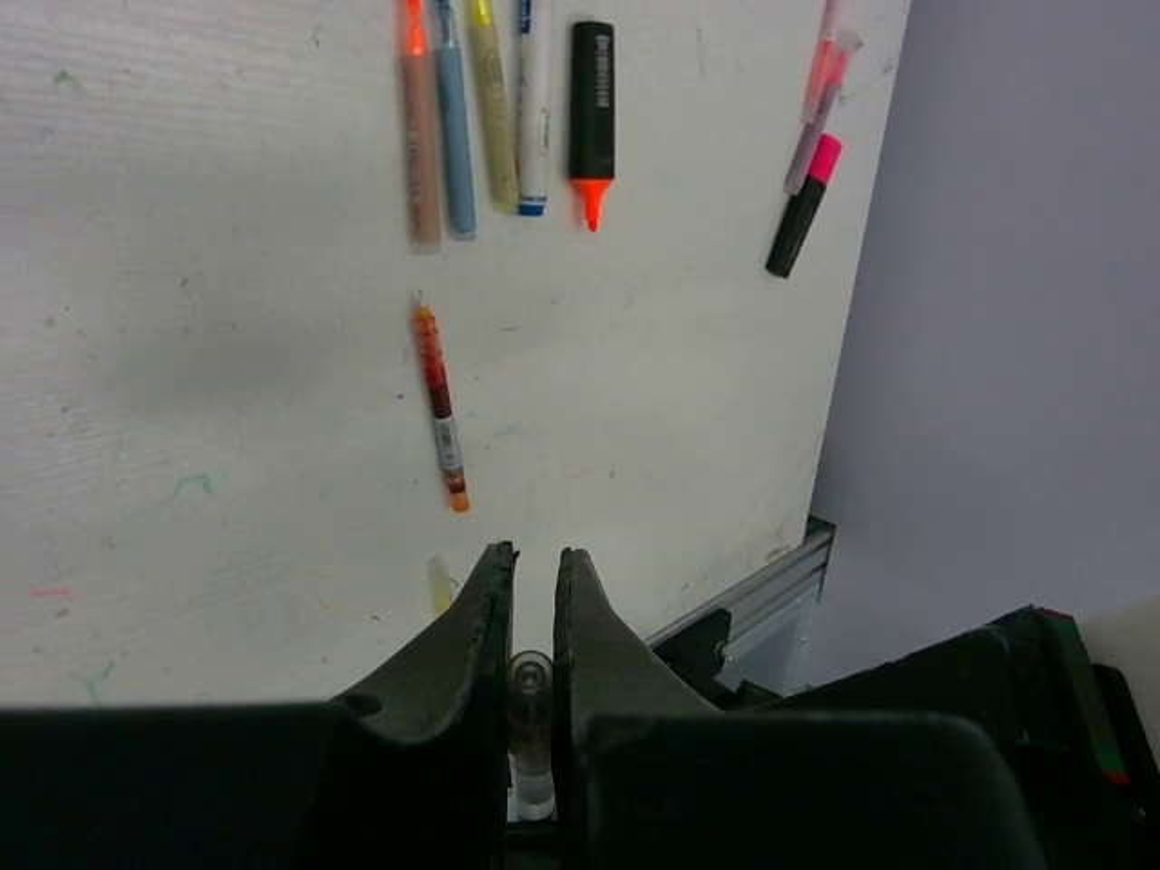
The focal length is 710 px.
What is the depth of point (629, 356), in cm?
45.3
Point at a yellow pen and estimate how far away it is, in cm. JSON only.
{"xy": [484, 37], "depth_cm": 30.8}
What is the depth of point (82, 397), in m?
0.249
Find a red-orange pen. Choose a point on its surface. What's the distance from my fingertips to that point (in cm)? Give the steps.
Where the fingertips would meet: pixel (552, 557), depth ≈ 14.8 cm
Red-orange pen: pixel (425, 321), depth ≈ 33.2 cm
Forward = object depth − fingertip depth = 33.2 − 14.8 = 18.4 cm
Right of the fingertips ≈ -7.0 cm
Down from the fingertips ≈ -8.0 cm
Total distance = √(forward² + right² + down²) = √(18.4² + (-7.0)² + (-8.0)²) = 21.2 cm
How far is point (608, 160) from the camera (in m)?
0.367
